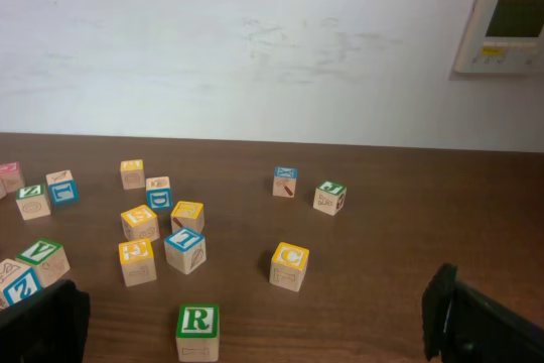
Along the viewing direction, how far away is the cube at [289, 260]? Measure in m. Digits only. 0.31
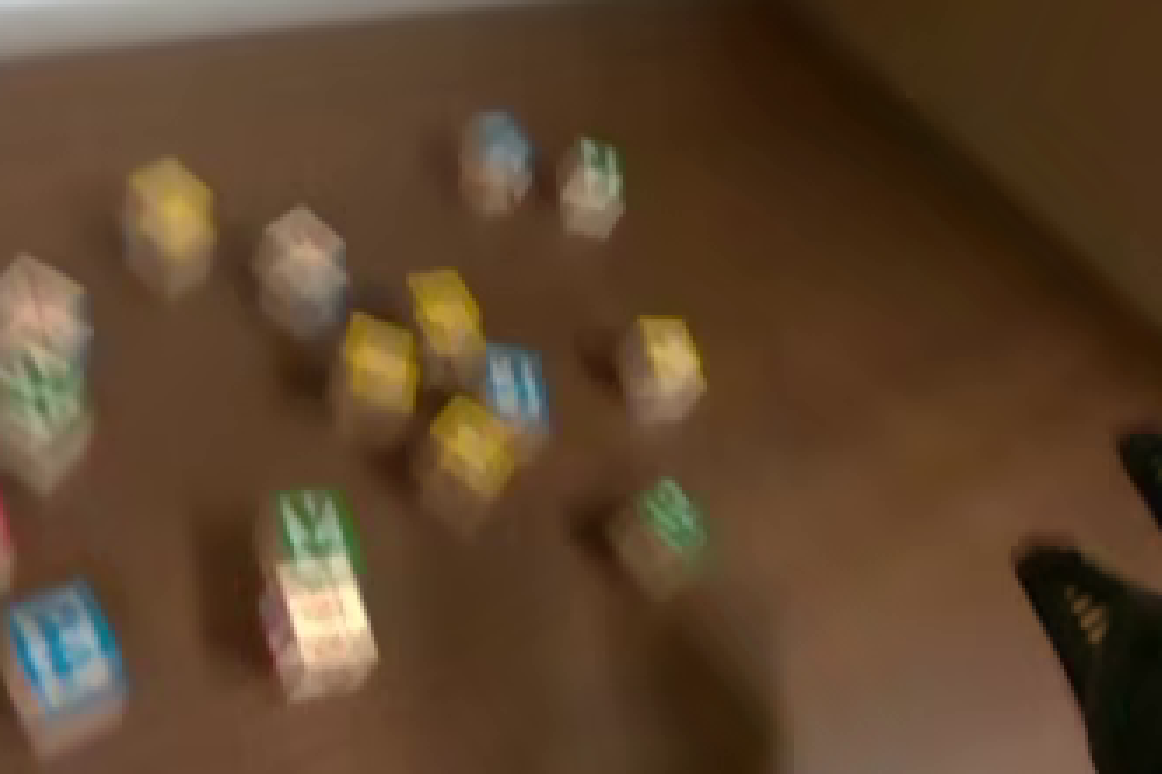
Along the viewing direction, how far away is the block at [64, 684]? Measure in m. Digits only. 0.38
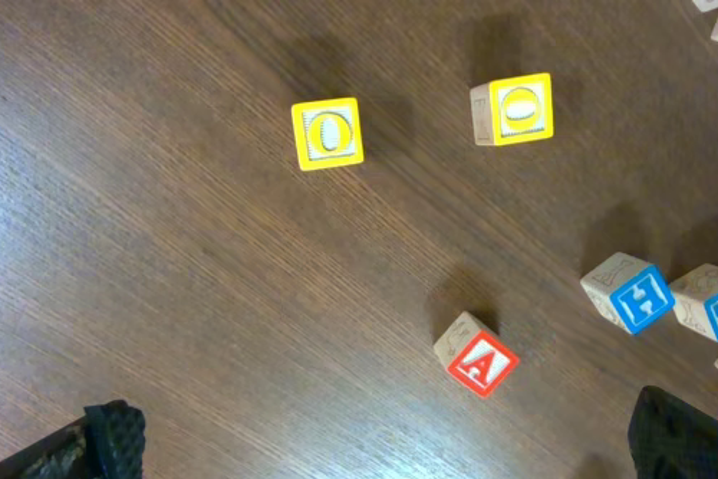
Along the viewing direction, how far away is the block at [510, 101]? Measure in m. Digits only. 0.22
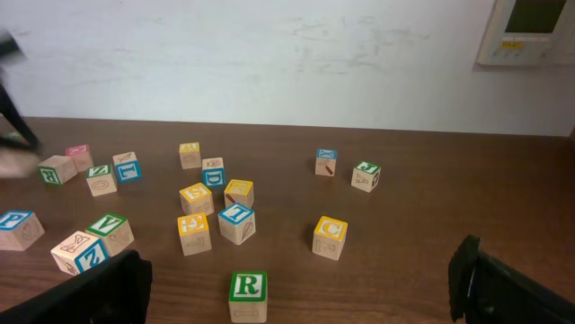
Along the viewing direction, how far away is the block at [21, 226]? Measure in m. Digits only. 0.31
